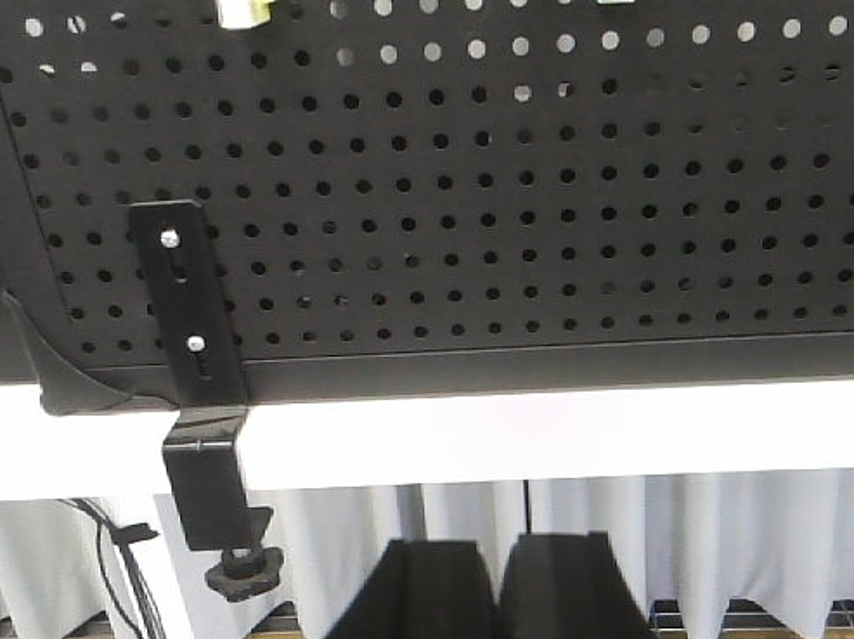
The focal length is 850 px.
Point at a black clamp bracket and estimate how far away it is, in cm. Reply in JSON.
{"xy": [220, 520], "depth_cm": 37.4}
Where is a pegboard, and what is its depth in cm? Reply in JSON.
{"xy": [451, 180], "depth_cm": 33.9}
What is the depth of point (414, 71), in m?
0.315
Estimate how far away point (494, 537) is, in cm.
127.6
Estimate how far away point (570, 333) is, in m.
0.364
